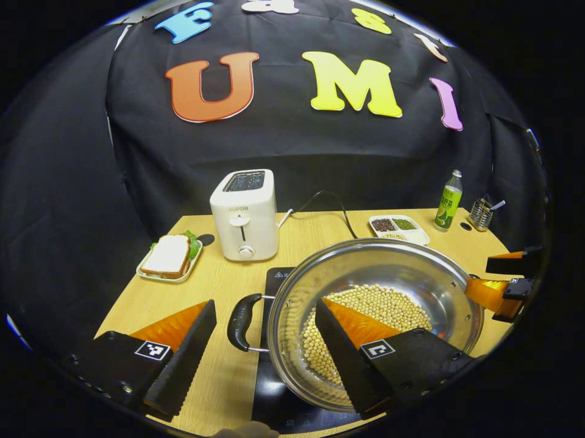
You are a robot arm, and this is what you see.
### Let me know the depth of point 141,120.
I'd say 40.5cm.

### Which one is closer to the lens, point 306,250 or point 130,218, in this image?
Point 306,250 is nearer.

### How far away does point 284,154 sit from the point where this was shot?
54.4cm or so.

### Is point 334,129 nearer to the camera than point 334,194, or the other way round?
Point 334,129 is closer to the camera.

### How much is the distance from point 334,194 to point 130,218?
~70.9cm

